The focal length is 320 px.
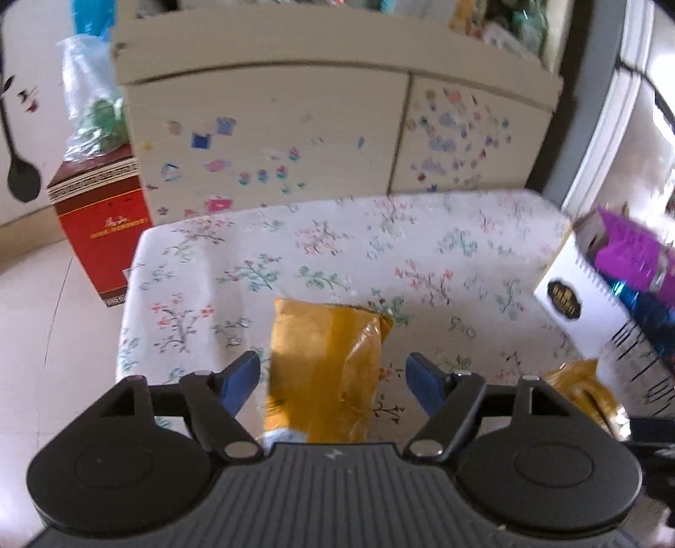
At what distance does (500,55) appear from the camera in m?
0.25

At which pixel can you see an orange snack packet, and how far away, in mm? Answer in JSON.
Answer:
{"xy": [325, 366], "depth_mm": 122}

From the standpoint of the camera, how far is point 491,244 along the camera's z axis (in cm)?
30.2

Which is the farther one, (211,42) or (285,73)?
(285,73)

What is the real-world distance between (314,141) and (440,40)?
171 mm

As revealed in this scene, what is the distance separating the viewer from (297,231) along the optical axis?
0.29 m

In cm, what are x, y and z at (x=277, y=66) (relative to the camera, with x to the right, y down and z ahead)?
(-4.7, -18.3, 21.6)

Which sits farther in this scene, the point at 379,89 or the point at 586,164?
the point at 586,164

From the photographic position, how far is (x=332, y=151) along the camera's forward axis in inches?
11.59

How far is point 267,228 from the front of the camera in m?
0.29

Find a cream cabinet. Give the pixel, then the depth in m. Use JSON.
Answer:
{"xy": [270, 126], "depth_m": 0.256}

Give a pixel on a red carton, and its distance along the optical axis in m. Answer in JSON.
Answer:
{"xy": [101, 219], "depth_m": 0.406}

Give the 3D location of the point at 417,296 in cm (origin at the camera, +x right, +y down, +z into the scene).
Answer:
(6.5, 1.1, 24.0)

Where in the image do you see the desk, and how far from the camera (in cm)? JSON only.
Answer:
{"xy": [202, 261], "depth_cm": 25.0}

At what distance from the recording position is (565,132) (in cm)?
38.1

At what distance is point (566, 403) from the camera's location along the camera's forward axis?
2.70 inches

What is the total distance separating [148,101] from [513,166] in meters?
0.46

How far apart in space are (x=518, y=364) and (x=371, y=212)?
0.690 feet

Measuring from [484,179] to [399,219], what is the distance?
17.8 centimetres

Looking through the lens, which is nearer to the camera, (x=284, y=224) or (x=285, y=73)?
(x=285, y=73)

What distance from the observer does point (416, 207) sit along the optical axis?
1.122ft
